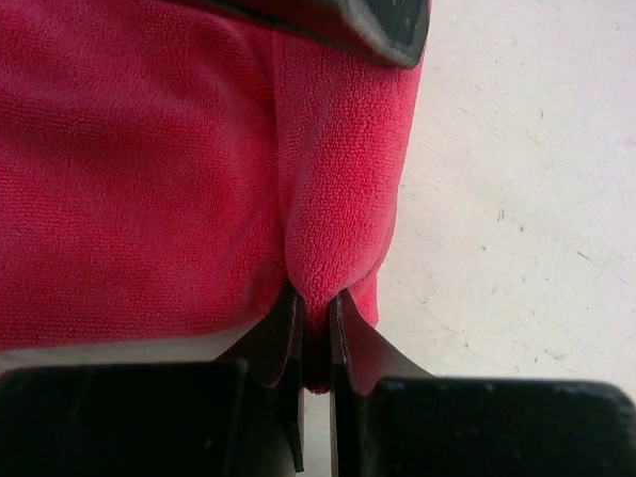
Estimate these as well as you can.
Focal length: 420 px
Prompt: how far away is the spot at (232, 153) from the camera in this shot
(in inches)
Response: 6.0 inches

Prompt: Could you estimate how far the spot at (116, 218) is from the camera (inches)?
Response: 5.5 inches

Prompt: The spot at (33, 279) vs the spot at (623, 218): is the first one nearer the camera? True or false?
Response: true

Prompt: Which one is more distant from the lens: the spot at (440, 358) or the spot at (191, 189)?
Response: the spot at (440, 358)

Prompt: Straight-line distance, the spot at (440, 358) to the spot at (623, 218) (inches)?
Response: 6.0 inches

